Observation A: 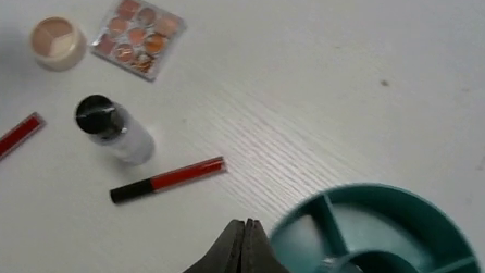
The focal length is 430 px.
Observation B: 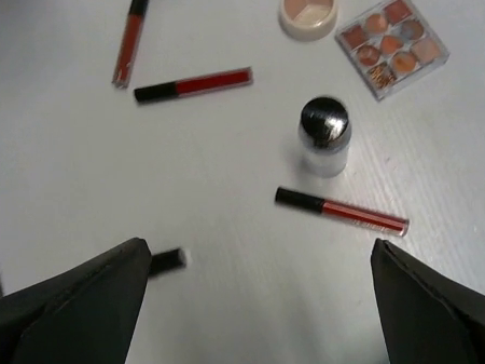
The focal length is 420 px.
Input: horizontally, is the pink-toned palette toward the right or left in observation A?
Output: Left.
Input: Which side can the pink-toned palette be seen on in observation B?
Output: Right.
